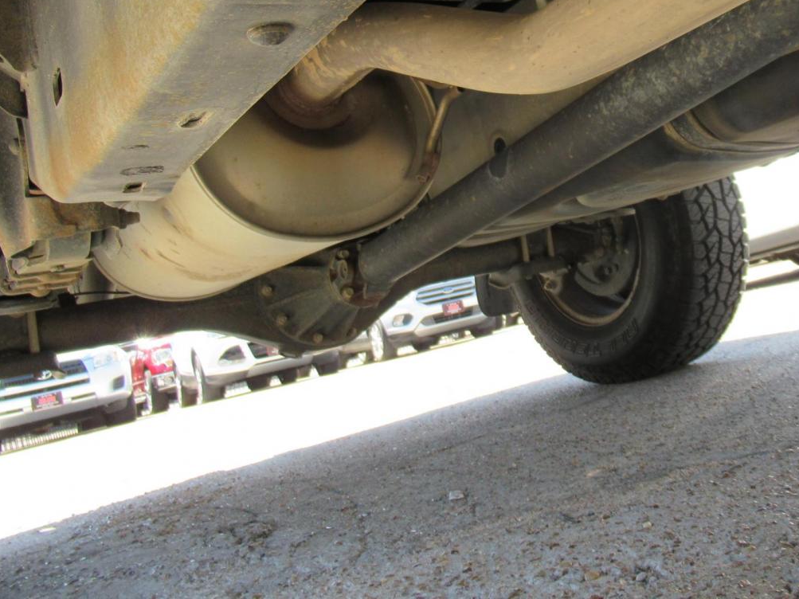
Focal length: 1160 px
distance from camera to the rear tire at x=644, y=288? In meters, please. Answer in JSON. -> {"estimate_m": 3.25}
